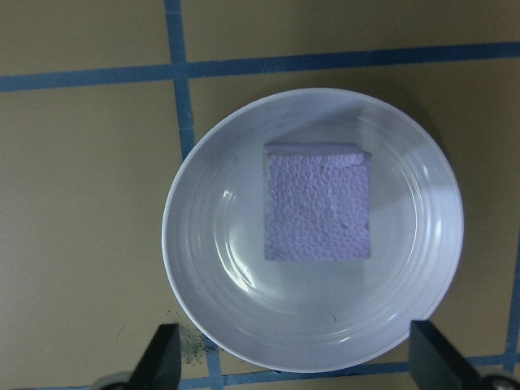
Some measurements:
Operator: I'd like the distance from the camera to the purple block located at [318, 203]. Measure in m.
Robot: Roughly 0.200m.
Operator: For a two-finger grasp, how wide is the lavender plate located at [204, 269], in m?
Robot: Roughly 0.198m.
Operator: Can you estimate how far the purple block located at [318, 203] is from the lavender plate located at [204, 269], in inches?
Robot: Roughly 4.3in.
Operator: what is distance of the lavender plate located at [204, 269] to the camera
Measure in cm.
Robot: Roughly 26.7cm.
